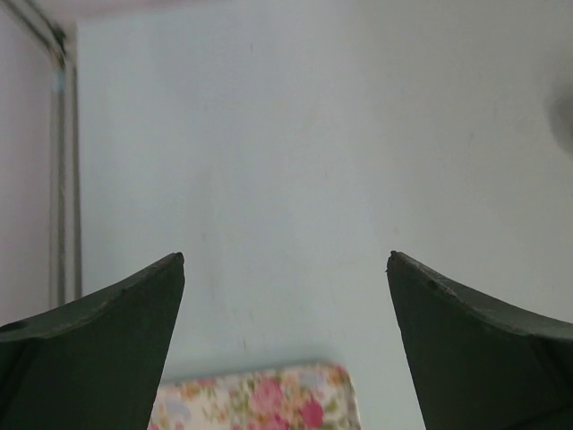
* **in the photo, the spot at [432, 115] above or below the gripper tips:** Above.
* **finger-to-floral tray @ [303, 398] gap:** 26.1 centimeters.
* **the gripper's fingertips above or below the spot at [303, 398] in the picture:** Above.
